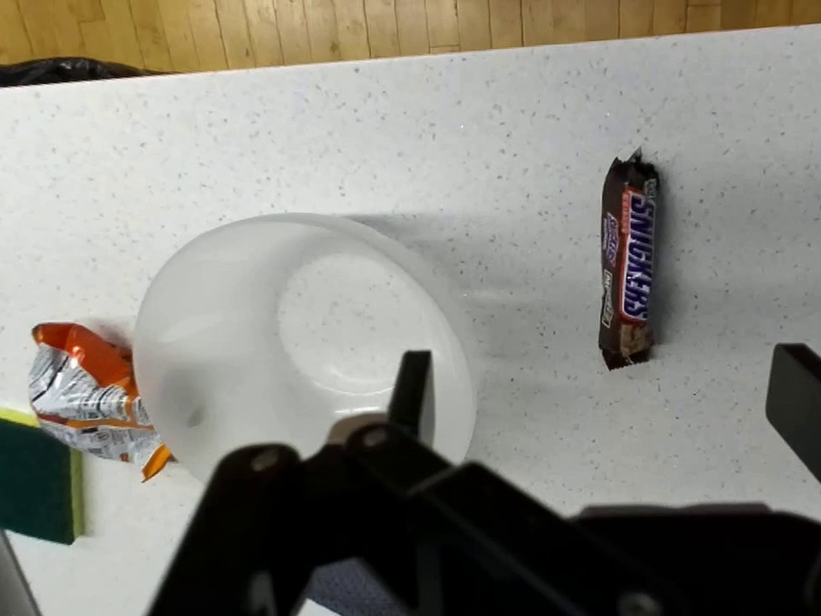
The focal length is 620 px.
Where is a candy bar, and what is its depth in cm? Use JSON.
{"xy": [629, 266], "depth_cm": 36.4}
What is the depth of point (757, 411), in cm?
42.2
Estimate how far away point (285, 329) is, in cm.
44.0
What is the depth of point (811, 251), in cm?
37.7
